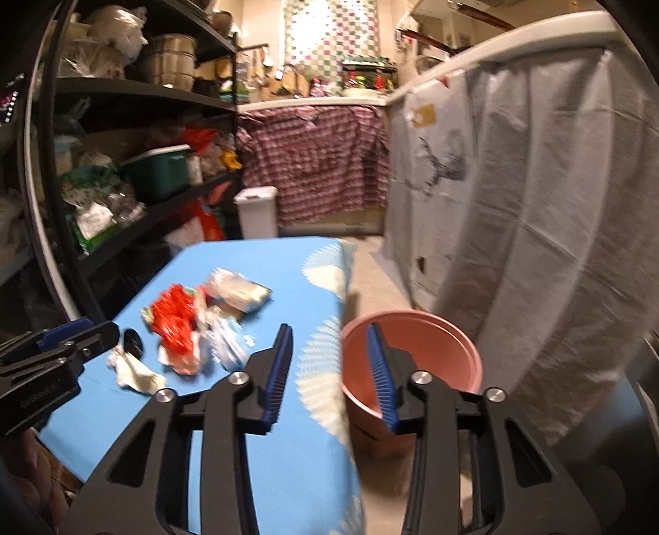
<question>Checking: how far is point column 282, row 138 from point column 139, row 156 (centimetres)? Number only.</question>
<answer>82.6</answer>
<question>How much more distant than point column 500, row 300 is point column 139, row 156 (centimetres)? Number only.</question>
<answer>15.3</answer>
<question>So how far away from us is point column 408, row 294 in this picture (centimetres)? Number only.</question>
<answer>98.6</answer>
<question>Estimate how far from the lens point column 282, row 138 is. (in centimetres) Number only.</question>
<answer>121.6</answer>
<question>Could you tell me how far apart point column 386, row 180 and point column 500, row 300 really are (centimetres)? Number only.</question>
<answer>105.4</answer>
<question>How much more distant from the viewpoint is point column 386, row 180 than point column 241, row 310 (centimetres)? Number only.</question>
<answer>87.7</answer>
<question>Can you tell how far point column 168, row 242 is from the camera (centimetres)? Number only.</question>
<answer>72.4</answer>
